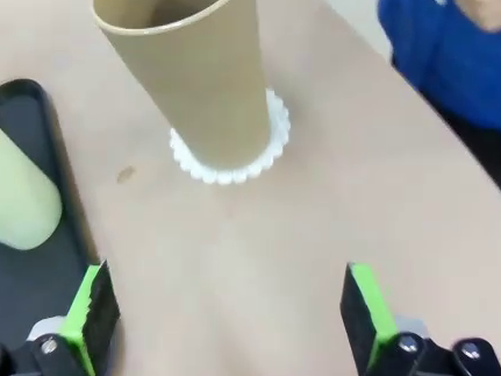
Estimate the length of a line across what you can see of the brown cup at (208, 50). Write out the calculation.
Actual span: about 7.0 cm
Opposite edges: (124, 61), (258, 45)
Span in pixels = sqrt((258 - 124)^2 + (61 - 45)^2) = 135 px
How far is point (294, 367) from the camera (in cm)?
24.0
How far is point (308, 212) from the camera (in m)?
0.287
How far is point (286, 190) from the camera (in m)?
0.298
